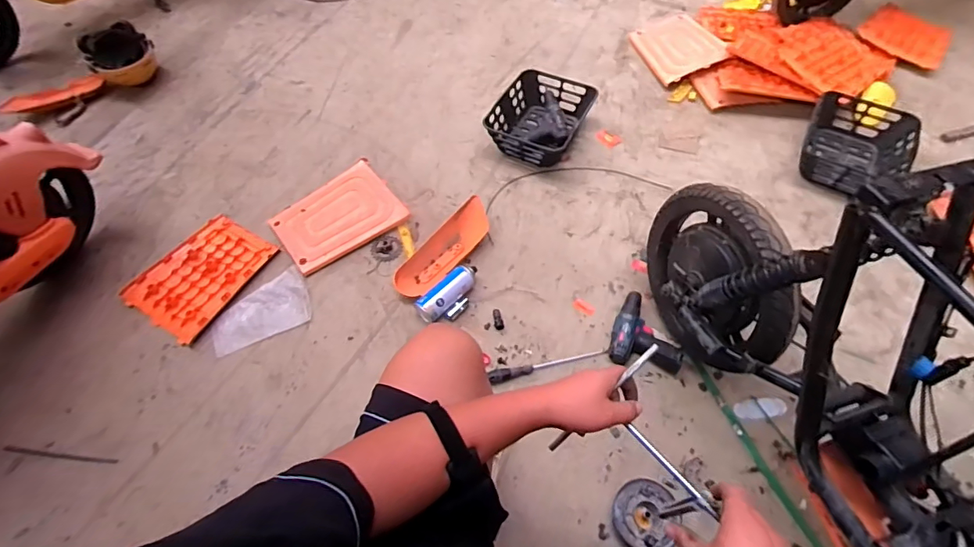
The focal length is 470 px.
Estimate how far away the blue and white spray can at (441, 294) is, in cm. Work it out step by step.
Endpoints: (419, 316), (476, 268)
True size ~ 18.2 cm
Apparent size = sqrt((476 - 419)**2 + (316 - 268)**2) = 75 px
Depth = focal length * true size / apparent size = 470 * 18.2 / 75 = 114.1 cm
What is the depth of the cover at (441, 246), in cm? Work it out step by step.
Endpoints: (400, 294), (485, 209)
True size ~ 32.4 cm
Apparent size = sqrt((485 - 400)**2 + (294 - 209)**2) = 120 px
Depth = focal length * true size / apparent size = 470 * 32.4 / 120 = 126.9 cm
